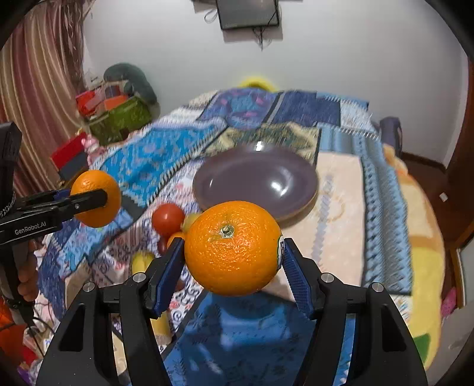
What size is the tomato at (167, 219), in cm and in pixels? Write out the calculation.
Actual span ≈ 4.5 cm
Endpoints: (156, 231), (180, 207)
Span in pixels = √((180 - 156)² + (231 - 207)²) = 34 px
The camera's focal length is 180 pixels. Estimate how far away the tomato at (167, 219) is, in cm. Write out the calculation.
Depth = focal length × actual span / span in pixels = 180 × 4.5 / 34 = 23.8 cm
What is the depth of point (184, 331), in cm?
14.5
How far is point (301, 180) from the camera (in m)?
0.269
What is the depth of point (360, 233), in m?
0.199
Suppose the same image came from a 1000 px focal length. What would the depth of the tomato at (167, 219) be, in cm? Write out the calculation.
Depth = focal length × actual span / span in pixels = 1000 × 4.5 / 34 = 132.4 cm
